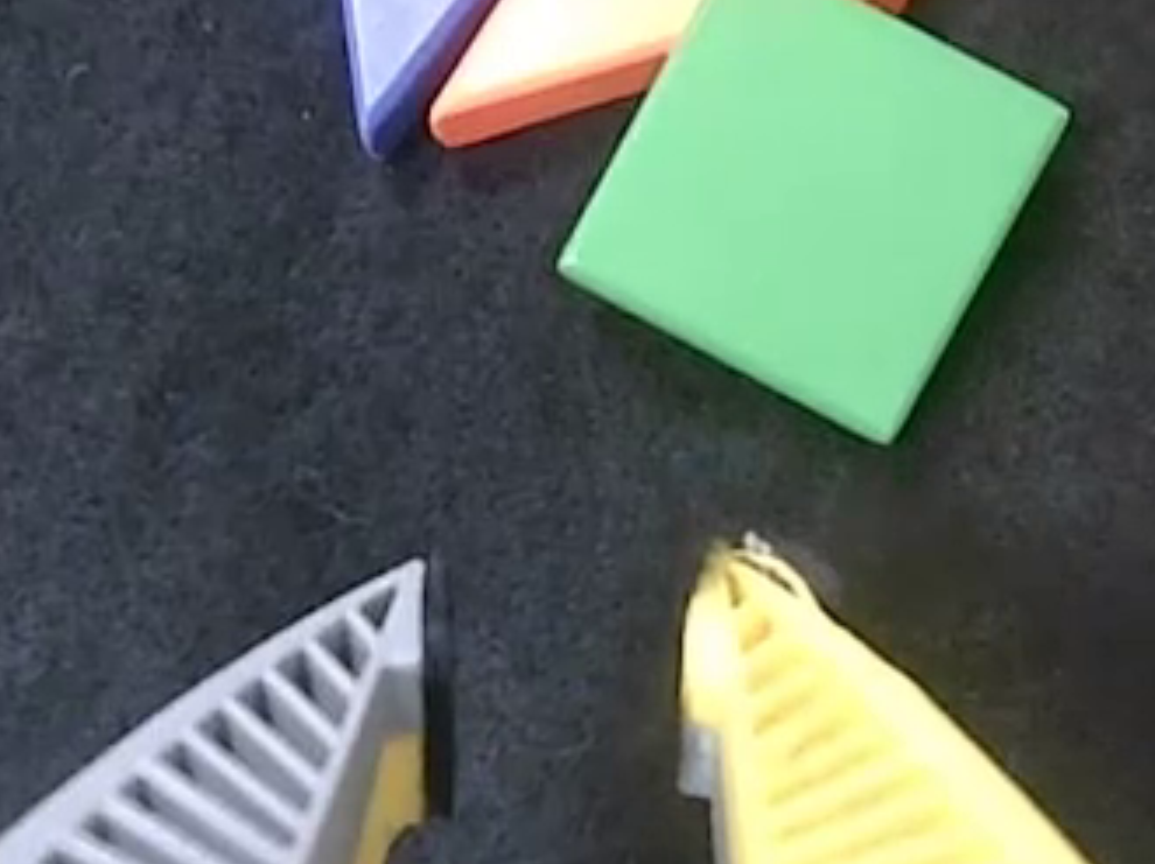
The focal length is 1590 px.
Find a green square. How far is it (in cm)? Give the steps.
Pixel: (817, 183)
Endpoints: (722, 358), (903, 22)
Size in the image = sqrt((903 - 722)**2 + (358 - 22)**2) = 382 px
Real size ~ 3.5 cm
Distance from the camera = focal length * real size / size in the image = 1590 * 3.5 / 382 = 14.6 cm
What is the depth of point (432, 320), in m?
0.16
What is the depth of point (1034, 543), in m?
0.15
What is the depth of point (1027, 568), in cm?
14.8
